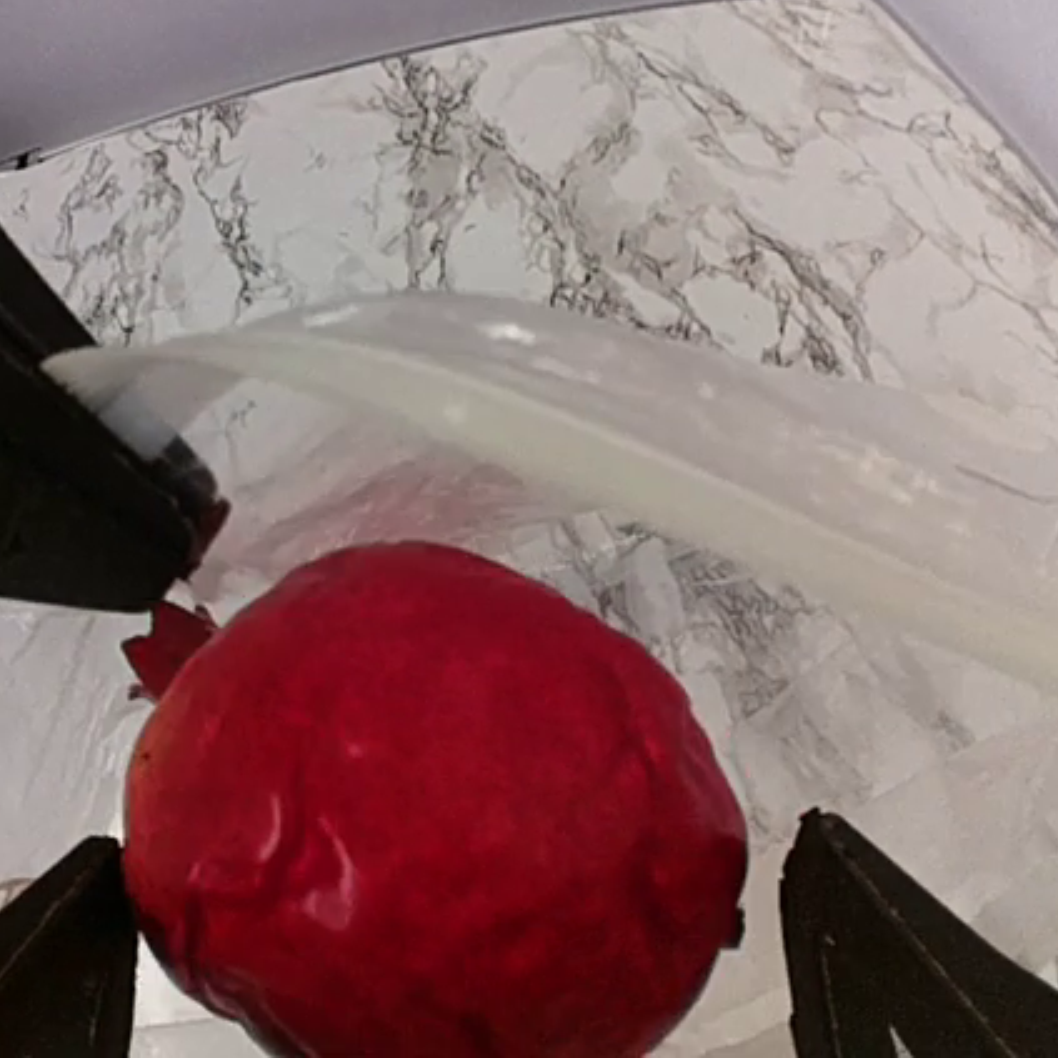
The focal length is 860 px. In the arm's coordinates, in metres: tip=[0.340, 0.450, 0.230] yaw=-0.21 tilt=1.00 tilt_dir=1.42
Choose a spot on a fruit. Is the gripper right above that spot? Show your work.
Fruit: at (433, 821)
Spot straight below the gripper: (454, 888)
Offset right in the image: about 0.001 m
Offset up in the image: about 0.004 m
Image right, in the arm's axes = (cos(yaw), sin(yaw)) = (cos(-0.21), sin(-0.21)) = (0.978, -0.208)
Image up, in the arm's axes = (-sin(yaw), cos(yaw)) = (0.208, 0.978)
Move = offset right * image right + offset up * image up = 0.001 * (0.978, -0.208) + 0.004 * (0.208, 0.978) = (0.002, 0.004) m
Goal = tip + move = (0.340, 0.450) + (0.002, 0.004) = (0.342, 0.454) m
Length of the move = sqrt(0.002^2 + 0.004^2) = 0.004 m
Lined up (within 0.02 m)? 0.004 < 0.02, so yes
